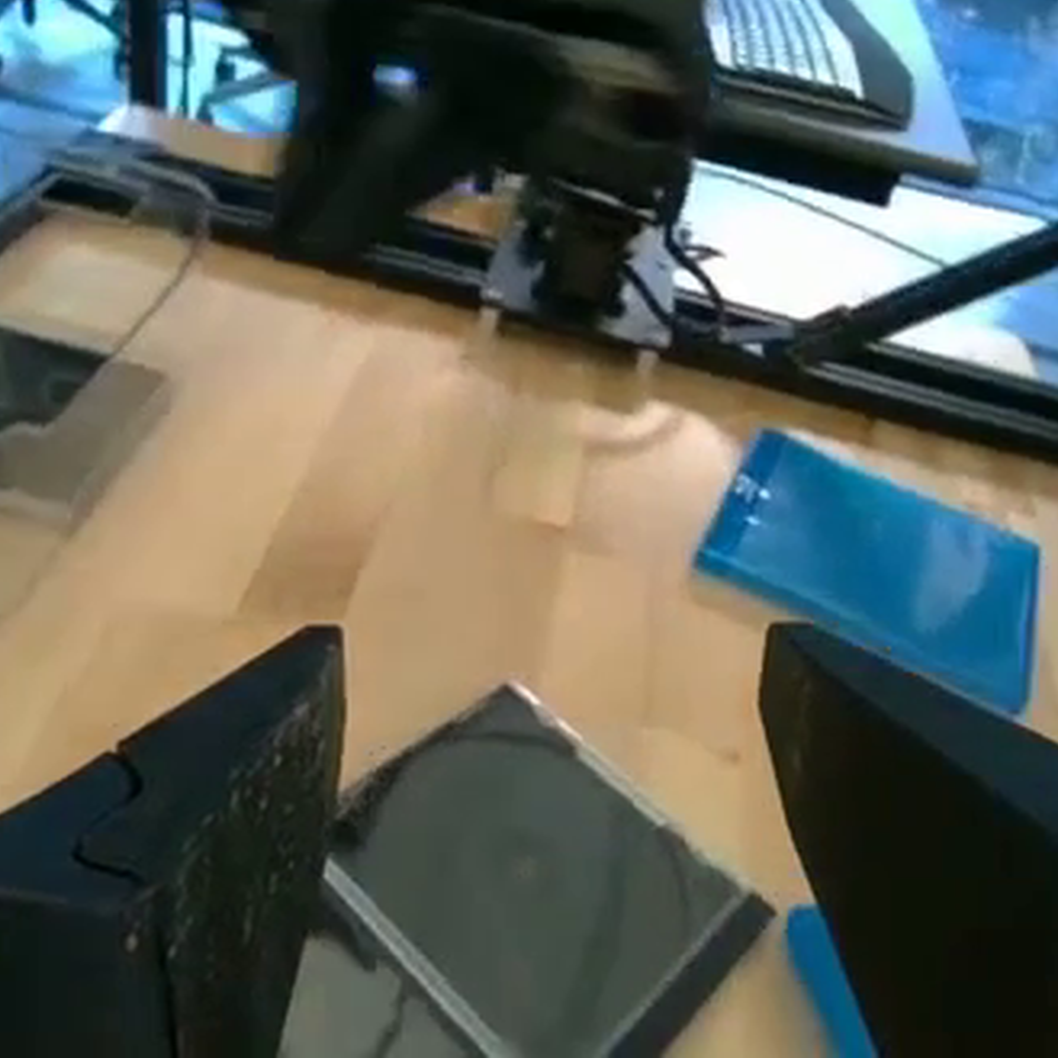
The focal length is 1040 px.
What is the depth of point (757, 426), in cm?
66.3
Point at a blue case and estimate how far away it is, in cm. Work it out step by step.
Location: (895, 570)
Edges: (726, 490), (1035, 635)
Span in the image = √((1035 - 726)² + (635 - 490)²) = 341 px
Physical span ≈ 17.5 cm
Depth = focal length · physical span / span in the image = 1040 · 17.5 / 341 = 53.4 cm
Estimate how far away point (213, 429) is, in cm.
57.4
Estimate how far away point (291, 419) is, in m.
0.591
